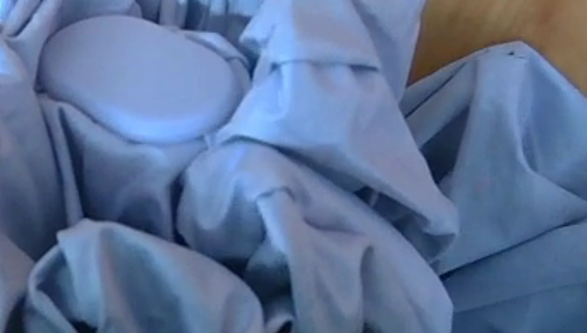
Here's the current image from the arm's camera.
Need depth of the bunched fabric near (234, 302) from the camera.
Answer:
Around 68 mm.
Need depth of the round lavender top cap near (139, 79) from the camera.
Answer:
Around 80 mm.
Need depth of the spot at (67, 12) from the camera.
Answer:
Around 84 mm.
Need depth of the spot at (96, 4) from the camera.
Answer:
Around 86 mm.
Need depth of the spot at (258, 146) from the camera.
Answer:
Around 77 mm.
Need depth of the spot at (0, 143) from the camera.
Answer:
Around 68 mm.
